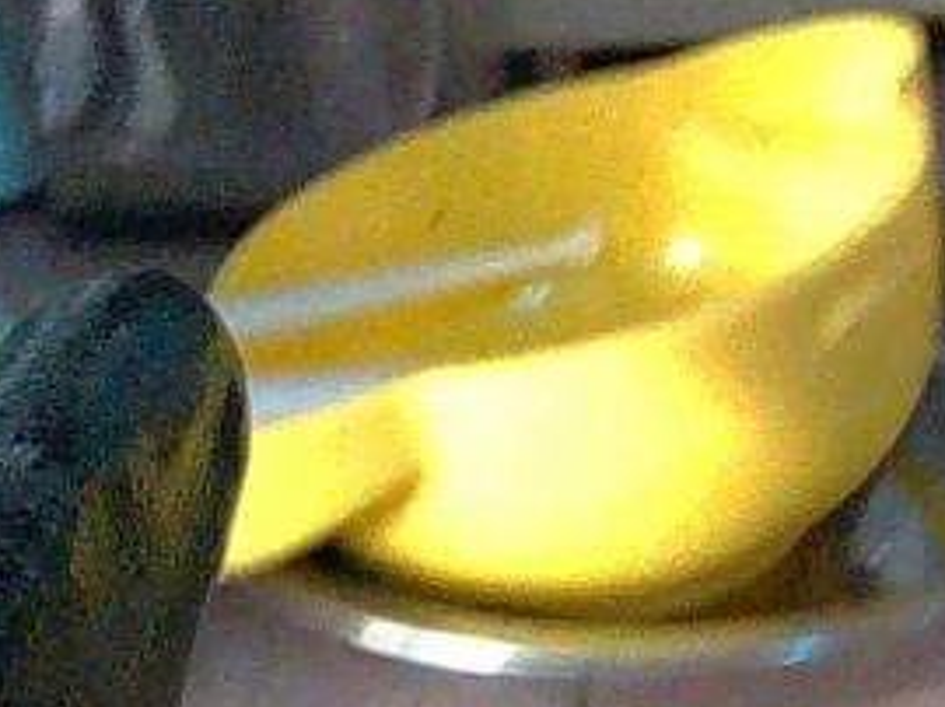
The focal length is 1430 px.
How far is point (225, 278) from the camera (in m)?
0.224
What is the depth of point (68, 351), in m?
0.086
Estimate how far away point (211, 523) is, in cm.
9.4
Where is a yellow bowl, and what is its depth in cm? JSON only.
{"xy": [607, 435], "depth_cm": 17.3}
